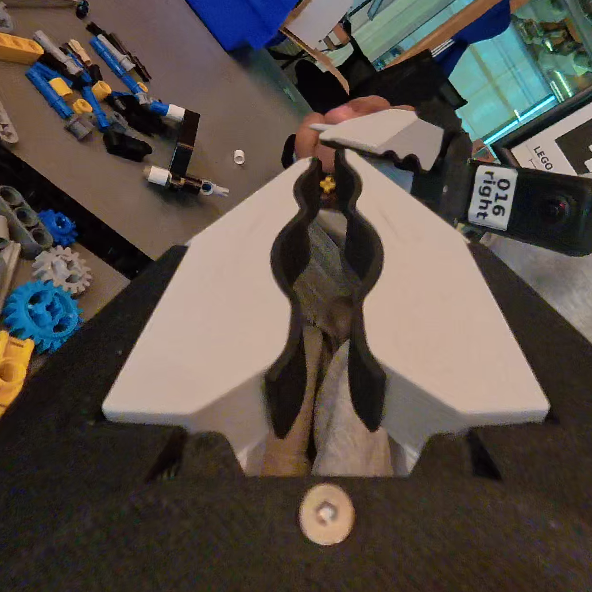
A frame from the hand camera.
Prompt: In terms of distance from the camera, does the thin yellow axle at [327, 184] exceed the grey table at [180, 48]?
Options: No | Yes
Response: No

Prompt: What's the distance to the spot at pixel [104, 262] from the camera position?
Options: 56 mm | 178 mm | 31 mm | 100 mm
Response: 178 mm

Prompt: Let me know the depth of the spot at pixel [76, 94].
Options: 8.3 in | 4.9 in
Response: 8.3 in

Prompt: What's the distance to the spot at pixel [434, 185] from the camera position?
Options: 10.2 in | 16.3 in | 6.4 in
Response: 10.2 in

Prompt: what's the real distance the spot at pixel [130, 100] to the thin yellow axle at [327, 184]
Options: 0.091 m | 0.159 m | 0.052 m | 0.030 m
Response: 0.159 m

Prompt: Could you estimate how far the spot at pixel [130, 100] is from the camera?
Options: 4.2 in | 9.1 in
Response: 9.1 in

